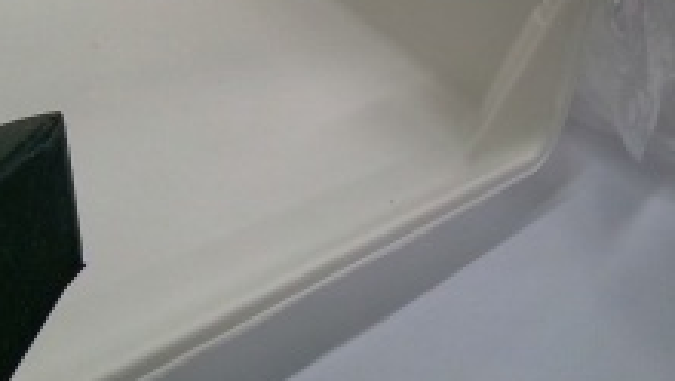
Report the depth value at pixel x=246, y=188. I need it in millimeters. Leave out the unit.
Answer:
217
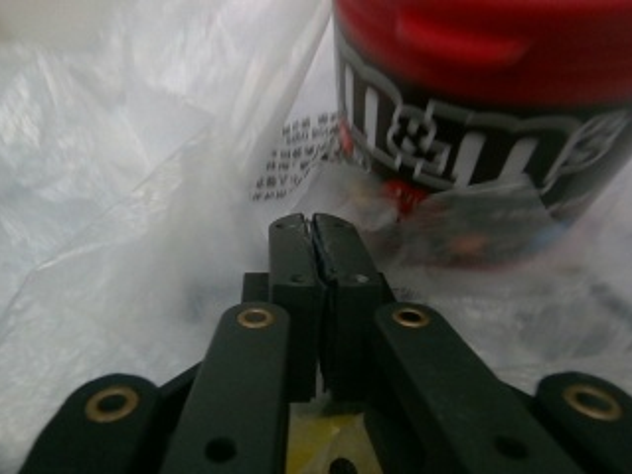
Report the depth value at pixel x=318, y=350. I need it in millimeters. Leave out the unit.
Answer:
86
